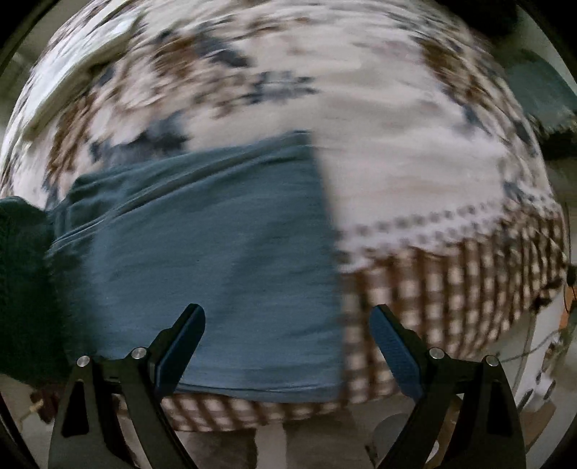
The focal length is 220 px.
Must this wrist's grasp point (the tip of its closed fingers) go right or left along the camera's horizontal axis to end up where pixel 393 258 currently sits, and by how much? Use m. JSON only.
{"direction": "right", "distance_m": 0.095}

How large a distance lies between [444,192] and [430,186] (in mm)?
19

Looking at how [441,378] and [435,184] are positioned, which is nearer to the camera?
[441,378]

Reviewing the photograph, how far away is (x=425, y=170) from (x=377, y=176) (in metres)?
0.059

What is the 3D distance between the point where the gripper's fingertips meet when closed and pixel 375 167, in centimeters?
14.6

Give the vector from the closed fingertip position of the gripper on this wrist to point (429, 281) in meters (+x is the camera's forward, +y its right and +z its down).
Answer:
(0.055, 0.139, 0.000)

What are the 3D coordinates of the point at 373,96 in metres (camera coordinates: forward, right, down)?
(0.189, 0.094, -0.159)

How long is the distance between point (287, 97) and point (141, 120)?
176 mm

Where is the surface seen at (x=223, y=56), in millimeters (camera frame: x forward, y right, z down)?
(191, -78, -227)

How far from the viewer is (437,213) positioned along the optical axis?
0.608 ft

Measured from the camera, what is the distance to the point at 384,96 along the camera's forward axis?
0.620 feet

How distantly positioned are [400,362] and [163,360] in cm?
9.6

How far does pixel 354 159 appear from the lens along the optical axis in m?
0.187

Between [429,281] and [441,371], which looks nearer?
[441,371]

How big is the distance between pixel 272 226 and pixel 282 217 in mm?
11

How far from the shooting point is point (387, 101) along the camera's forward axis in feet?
0.619

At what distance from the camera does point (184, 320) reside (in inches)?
3.72

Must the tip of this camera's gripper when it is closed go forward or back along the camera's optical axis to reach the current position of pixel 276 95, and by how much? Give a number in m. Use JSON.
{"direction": "forward", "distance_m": 0.063}

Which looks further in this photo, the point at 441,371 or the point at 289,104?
the point at 289,104

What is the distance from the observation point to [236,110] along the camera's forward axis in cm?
19.3

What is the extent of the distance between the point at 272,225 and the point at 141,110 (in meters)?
0.227

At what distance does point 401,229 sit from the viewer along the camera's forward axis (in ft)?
0.610

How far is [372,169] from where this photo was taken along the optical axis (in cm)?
18.7

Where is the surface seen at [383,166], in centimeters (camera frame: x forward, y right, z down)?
(18.6, 9.0, -7.3)

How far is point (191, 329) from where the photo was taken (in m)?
0.094
